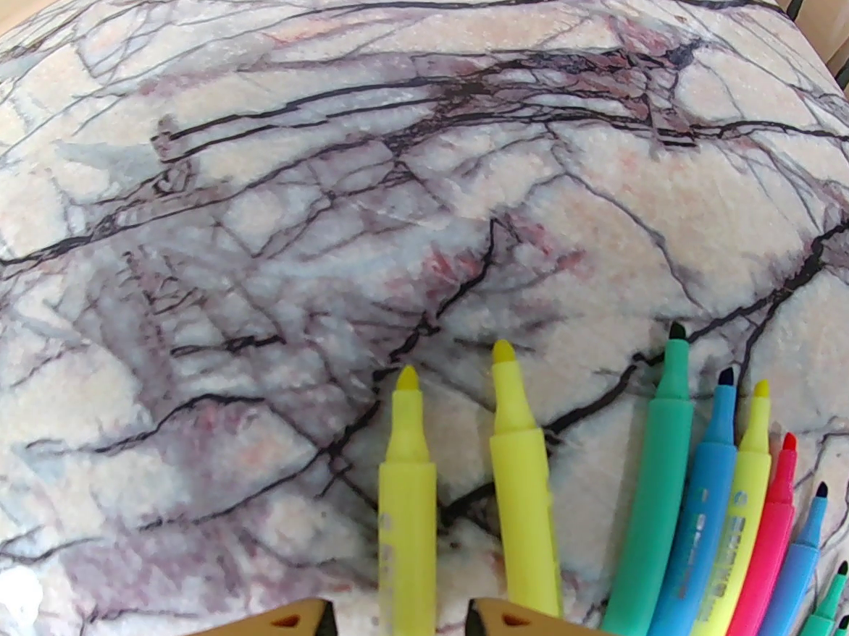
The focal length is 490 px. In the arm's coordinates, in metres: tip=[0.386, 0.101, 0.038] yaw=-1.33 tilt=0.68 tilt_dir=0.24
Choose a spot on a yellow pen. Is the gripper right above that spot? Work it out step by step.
Yellow pen: at (406, 488)
Spot straight below the gripper: (413, 556)
Error right in the picture ≈ -0.002 m
Error up in the picture ≈ 0.018 m
Picture right, in the arm's axes = (cos(yaw), sin(yaw)) = (cos(-1.33), sin(-1.33)) = (0.238, -0.971)
Picture up, in the arm's axes = (-sin(yaw), cos(yaw)) = (0.971, 0.238)
Move = error right × picture right + error up × picture up = -0.002 × (0.238, -0.971) + 0.018 × (0.971, 0.238) = (0.017, 0.006) m
Target = tip + move = (0.386, 0.101) + (0.017, 0.006) = (0.403, 0.107) m
Length of the move = √(0.017² + 0.006²) = 0.018 m
Lined up (within 0.02 m)? 0.018 < 0.02, so yes
